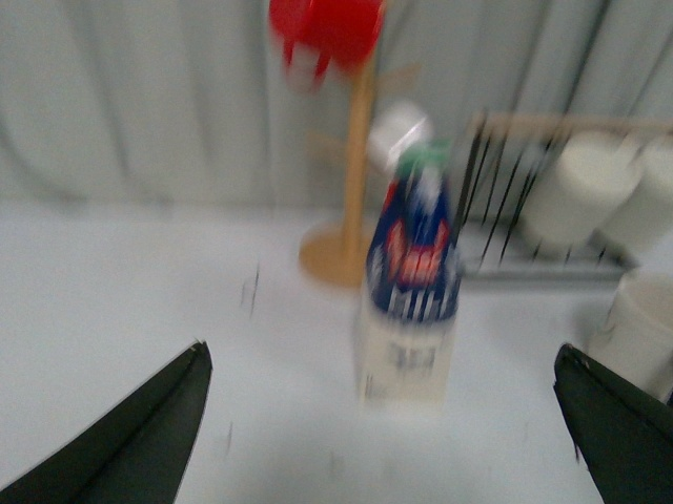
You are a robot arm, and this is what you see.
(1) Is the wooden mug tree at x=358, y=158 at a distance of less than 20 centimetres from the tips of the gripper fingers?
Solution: No.
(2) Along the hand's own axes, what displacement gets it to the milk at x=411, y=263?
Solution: Right by 3.6 centimetres; down by 5.8 centimetres; forward by 13.7 centimetres.
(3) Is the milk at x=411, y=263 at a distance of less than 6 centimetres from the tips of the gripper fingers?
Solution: No.
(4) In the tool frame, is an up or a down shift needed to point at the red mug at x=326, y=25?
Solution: Up.
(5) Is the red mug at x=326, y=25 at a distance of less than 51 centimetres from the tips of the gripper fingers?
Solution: Yes.
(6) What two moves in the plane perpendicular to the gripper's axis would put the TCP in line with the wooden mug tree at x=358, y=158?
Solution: Right by 1.3 centimetres; down by 5.6 centimetres.
